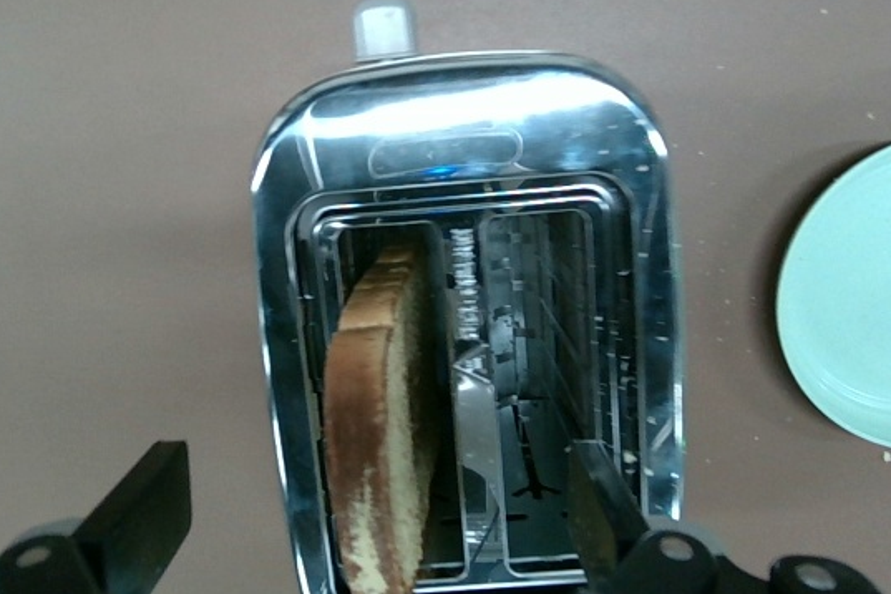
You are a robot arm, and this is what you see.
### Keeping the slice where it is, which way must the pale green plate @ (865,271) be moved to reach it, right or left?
Left

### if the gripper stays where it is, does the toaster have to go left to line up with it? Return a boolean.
True

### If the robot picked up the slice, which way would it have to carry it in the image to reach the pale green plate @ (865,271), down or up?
Up

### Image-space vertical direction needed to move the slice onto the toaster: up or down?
Up

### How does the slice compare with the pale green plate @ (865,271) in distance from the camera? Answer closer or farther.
Closer

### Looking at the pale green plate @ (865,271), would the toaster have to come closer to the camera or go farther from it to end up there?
Farther

